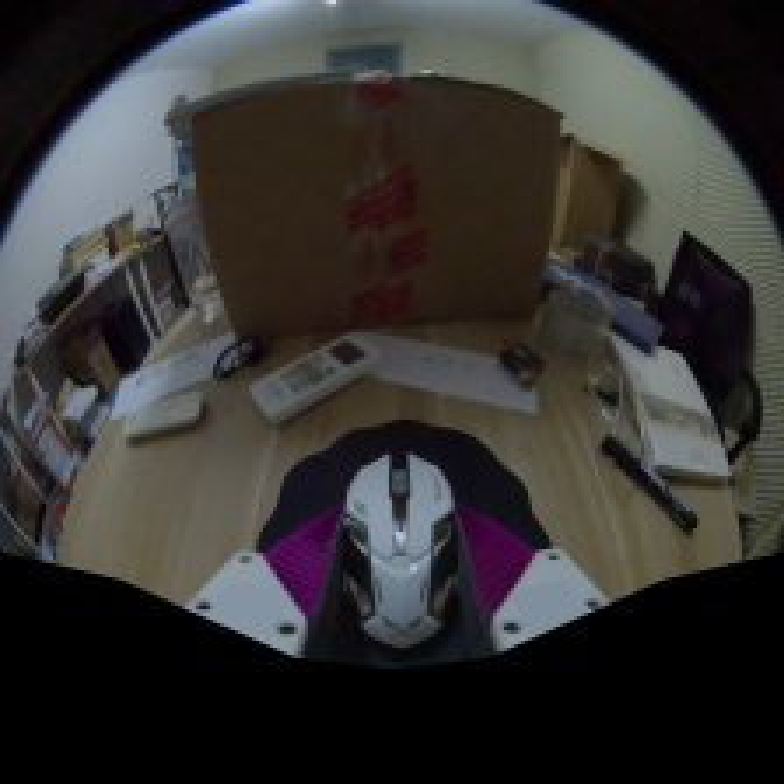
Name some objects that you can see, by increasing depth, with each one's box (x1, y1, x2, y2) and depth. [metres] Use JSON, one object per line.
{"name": "large cardboard box", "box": [189, 77, 560, 336], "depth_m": 0.262}
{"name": "white remote control", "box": [122, 392, 203, 441], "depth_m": 0.262}
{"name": "white remote control", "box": [248, 332, 382, 424], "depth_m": 0.275}
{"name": "clear plastic container", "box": [164, 192, 224, 326], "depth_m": 0.316}
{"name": "clear plastic container", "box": [542, 290, 612, 354], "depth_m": 0.317}
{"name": "white paper sheet", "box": [364, 332, 539, 413], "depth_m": 0.320}
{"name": "small black object", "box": [214, 340, 266, 378], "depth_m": 0.332}
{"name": "white paper sheet", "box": [112, 332, 234, 420], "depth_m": 0.334}
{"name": "blue box", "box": [546, 259, 662, 354], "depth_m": 0.357}
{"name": "large cardboard box", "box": [550, 133, 623, 252], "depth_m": 1.139}

